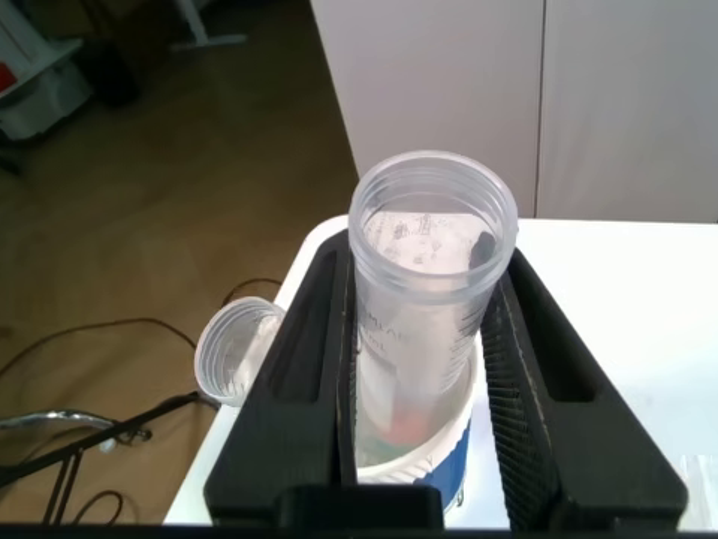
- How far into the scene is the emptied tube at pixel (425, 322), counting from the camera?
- Maybe 102 millimetres.
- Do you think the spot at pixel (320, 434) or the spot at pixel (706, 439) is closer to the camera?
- The spot at pixel (320, 434) is closer to the camera.
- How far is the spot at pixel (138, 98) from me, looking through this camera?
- Its depth is about 2567 millimetres.
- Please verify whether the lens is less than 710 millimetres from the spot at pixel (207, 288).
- No
